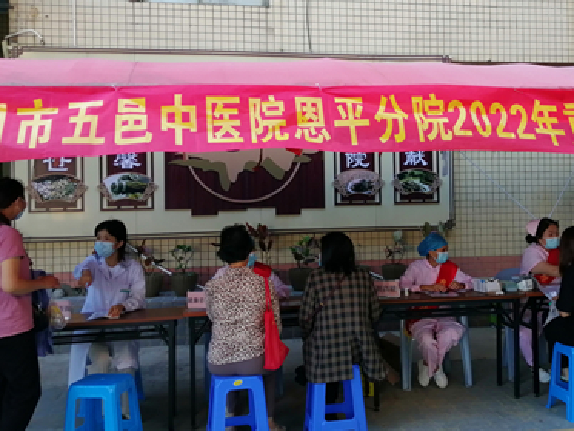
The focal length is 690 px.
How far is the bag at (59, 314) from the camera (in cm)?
397.0
